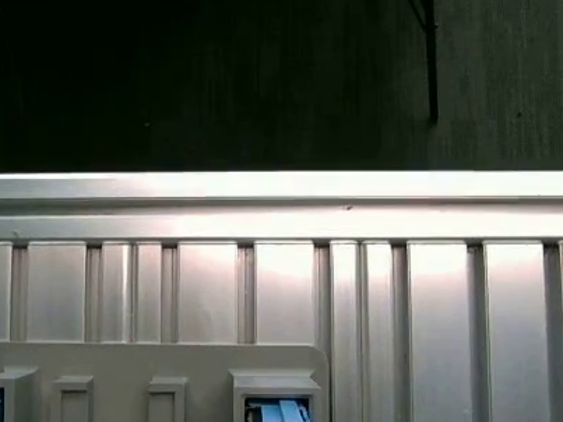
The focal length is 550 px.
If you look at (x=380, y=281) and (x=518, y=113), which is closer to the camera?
(x=380, y=281)

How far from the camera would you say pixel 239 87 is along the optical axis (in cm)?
110.1

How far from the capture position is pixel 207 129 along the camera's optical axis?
1087mm

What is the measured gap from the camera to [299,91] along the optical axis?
110.6 cm

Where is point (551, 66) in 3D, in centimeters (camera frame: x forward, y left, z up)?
(115.0, -52.2, 27.9)

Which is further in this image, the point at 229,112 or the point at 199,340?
the point at 229,112

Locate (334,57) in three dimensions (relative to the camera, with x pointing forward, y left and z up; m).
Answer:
(1.119, -0.101, 0.297)

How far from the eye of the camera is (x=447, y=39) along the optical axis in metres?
1.138

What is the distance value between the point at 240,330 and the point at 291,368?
0.104ft

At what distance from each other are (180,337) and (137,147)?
2.811 ft

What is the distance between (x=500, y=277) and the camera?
11.64 inches

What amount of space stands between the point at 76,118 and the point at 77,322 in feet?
2.941

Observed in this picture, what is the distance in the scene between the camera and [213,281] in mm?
279

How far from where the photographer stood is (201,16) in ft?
3.667

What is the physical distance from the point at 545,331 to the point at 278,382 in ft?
0.475

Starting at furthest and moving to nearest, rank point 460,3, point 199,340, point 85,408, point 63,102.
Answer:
1. point 460,3
2. point 63,102
3. point 199,340
4. point 85,408

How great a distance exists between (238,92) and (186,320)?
0.874 meters

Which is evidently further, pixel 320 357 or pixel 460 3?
pixel 460 3

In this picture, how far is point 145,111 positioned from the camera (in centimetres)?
108.6

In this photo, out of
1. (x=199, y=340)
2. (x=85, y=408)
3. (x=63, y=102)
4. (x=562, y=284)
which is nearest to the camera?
(x=85, y=408)

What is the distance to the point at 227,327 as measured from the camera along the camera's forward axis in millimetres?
277

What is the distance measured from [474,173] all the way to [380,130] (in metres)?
0.822

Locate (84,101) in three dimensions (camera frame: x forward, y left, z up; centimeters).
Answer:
(108.3, 39.1, 21.8)
